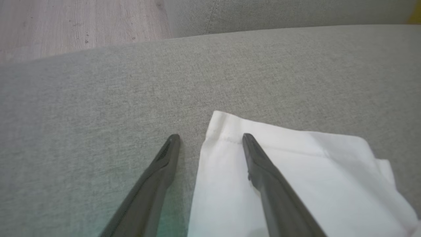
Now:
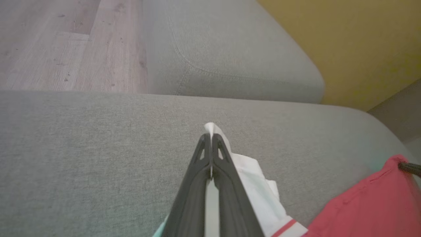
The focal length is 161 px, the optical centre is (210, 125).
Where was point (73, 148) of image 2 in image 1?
[83, 135]
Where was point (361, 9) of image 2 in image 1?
out of view
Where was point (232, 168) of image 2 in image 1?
on the gripper
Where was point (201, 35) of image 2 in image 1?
out of view
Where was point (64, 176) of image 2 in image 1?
[79, 177]
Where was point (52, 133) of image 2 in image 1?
[54, 116]
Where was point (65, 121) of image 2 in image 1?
[67, 97]
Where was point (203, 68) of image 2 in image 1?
out of view
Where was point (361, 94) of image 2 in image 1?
out of view
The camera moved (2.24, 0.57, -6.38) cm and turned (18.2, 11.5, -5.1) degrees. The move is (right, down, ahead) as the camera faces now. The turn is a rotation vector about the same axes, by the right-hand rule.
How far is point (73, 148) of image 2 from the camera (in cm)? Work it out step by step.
Match in image 1: (83, 135)
Lens distortion: small
Without the rotation = (83, 135) rotated by (-18.2, -11.5, 5.1) degrees = (4, 181)
Parallax in x = 4 - 73 = -69 px
Pixels from centre = 4 - 210 = -206 px
Depth = (focal length * move right - pixels from centre * move ahead) / parallax = (161 * 2.24 - (-206) * (-6.38)) / (-69) = (360.64 - 1314.28) / (-69) = -953.64 / (-69) = 13.8 cm
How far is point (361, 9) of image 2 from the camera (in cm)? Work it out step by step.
Match in image 1: out of view, so can't triangulate
Depth ≈ 49.1 cm
